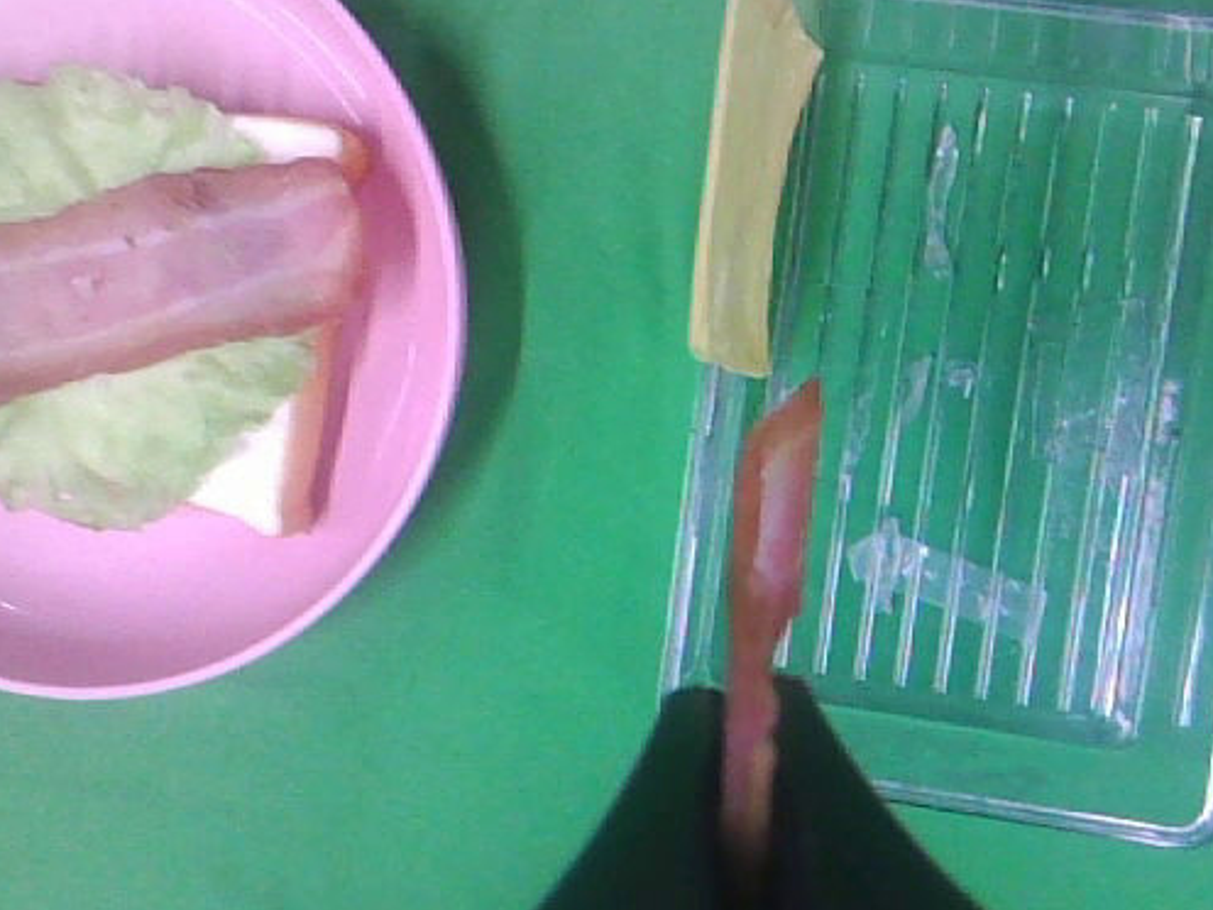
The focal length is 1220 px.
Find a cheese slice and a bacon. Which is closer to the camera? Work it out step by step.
Cheese slice: pixel (771, 59), depth ≈ 28.1 cm
Bacon: pixel (167, 265), depth ≈ 31.3 cm
Compare the depths: 28.1 < 31.3
Closer: cheese slice
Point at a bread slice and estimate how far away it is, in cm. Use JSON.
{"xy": [265, 485], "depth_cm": 32.2}
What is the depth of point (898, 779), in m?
0.341
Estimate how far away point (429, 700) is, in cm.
34.9
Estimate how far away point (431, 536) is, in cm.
34.5
